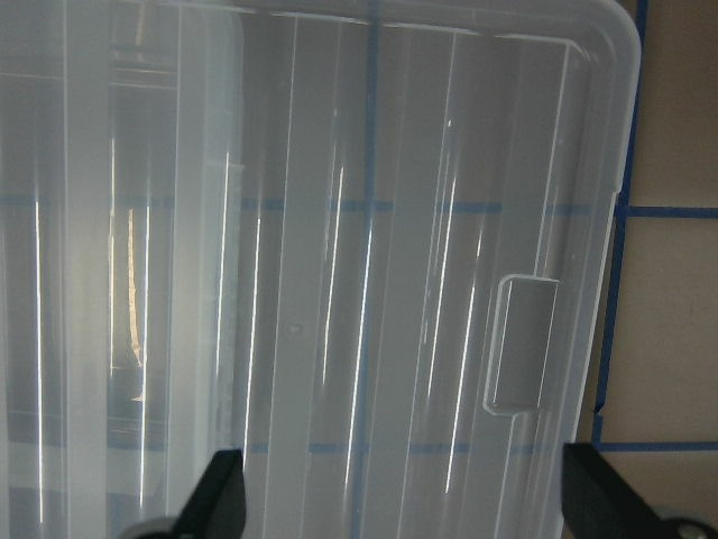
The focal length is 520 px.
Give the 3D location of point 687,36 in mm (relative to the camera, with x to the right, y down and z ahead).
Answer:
(290, -207, 461)

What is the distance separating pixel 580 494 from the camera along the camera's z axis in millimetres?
133

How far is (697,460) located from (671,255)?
221 millimetres

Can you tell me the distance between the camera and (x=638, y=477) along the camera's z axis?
0.536 m

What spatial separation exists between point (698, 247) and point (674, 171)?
3.06 inches

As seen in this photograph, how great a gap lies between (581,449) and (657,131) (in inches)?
17.10

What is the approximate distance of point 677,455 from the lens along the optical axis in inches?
20.99

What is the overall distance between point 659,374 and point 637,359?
28mm

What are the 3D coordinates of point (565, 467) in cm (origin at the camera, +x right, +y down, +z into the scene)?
(5.6, 5.4, 14.3)

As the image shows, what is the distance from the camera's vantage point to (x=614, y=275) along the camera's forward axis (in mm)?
497

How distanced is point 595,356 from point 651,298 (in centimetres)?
7.7

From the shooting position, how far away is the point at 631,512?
111mm

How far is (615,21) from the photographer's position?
11.22 inches

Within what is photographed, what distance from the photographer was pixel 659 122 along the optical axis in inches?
18.64

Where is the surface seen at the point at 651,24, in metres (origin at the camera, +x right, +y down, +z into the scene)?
(0.256, -0.216, 0.458)

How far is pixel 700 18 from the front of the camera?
18.04 inches

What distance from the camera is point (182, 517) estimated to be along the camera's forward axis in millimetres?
110
